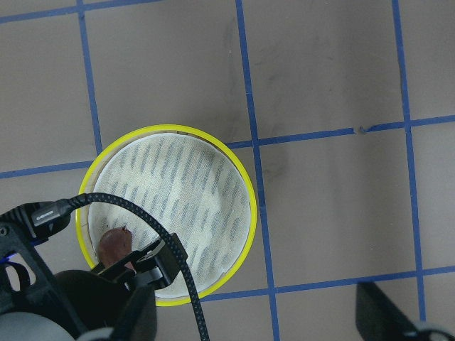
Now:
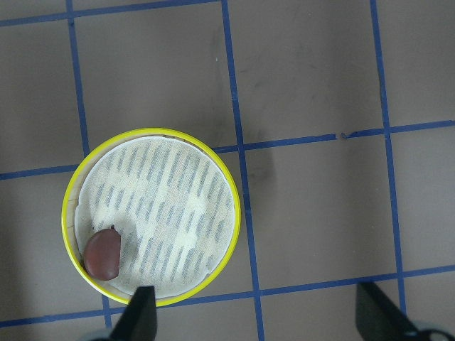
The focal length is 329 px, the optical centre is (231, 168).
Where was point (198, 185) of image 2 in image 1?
[213, 182]
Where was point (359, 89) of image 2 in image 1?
[378, 81]
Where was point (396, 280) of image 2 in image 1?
[415, 278]
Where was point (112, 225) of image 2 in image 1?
[126, 223]
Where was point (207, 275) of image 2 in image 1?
[223, 274]
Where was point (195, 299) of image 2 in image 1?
[209, 297]
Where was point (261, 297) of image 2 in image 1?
[277, 294]
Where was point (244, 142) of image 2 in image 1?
[259, 137]
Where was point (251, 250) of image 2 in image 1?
[266, 247]
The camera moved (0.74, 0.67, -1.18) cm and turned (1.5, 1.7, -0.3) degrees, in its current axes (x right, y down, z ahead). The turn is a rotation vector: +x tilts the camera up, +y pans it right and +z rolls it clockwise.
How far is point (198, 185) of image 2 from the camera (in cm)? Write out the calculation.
Same point in image 1: (213, 182)
Lens distortion: small
Corrected for the turn = (213, 182) rotated by (-1.5, -1.7, 0.3) degrees = (203, 191)
Parallax in y = 191 - 185 = 6 px, too small to triangulate
Estimated depth ≈ 44.1 cm
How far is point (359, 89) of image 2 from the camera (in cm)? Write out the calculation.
Same point in image 1: (378, 81)
Lens distortion: small
Corrected for the turn = (378, 81) rotated by (-1.5, -1.7, 0.3) degrees = (366, 92)
Parallax in x = 366 - 359 = 7 px, too small to triangulate
Estimated depth ≈ 53.1 cm
